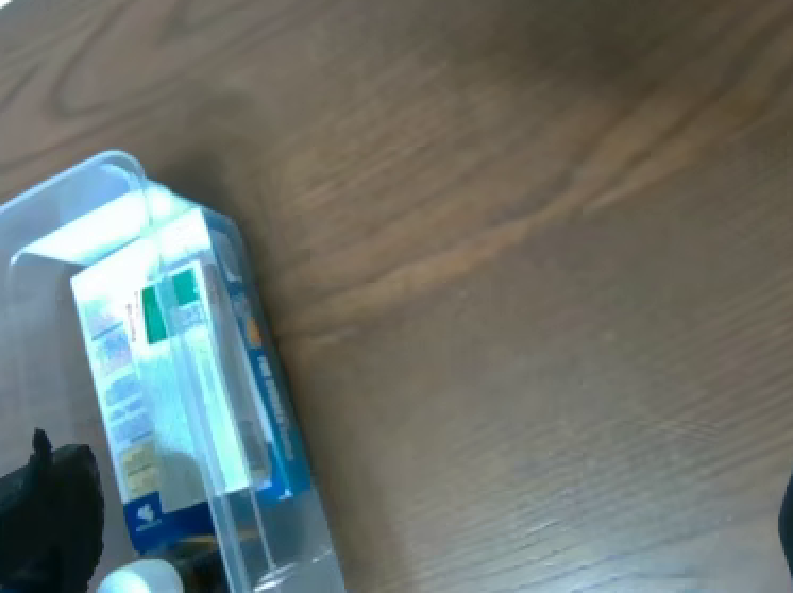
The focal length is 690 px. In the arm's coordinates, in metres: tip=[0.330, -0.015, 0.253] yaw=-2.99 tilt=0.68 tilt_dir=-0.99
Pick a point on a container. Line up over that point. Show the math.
Container: at (1, 300)
Spot straight below the gripper: (612, 417)
Gap right in the picture ≈ -0.319 m
Gap up in the picture ≈ 0.058 m
Picture right, in the arm's axes = (cos(yaw), sin(yaw)) = (cos(-2.99), sin(-2.99)) = (-0.989, -0.151)
Picture up, in the arm's axes = (-sin(yaw), cos(yaw)) = (0.151, -0.989)
Move = gap right × picture right + gap up × picture up = -0.319 × (-0.989, -0.151) + 0.058 × (0.151, -0.989) = (0.324, -0.009) m
New position = tip + move = (0.330, -0.015) + (0.324, -0.009) = (0.654, -0.024) m
Length of the move = √(0.324² + (-0.009)²) = 0.324 m
Lined up to begin with (within 0.02 m)? 0.324 ≥ 0.02, so no
